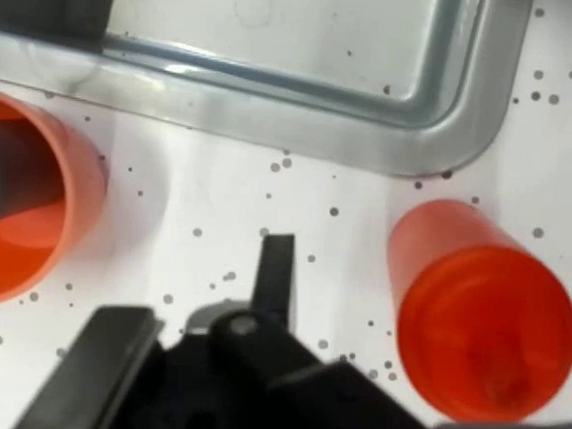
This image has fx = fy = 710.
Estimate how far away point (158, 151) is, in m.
0.22
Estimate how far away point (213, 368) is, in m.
0.11
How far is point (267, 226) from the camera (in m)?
0.22
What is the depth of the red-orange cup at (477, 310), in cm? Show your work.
True size ≈ 3.1 cm
Endpoints: (397, 320), (569, 300)
Size in the image = √((569 − 397)² + (320 − 300)²) = 173 px
Distance from the camera = focal length × true size / size in the image = 710 × 3.1 / 173 = 12.7 cm
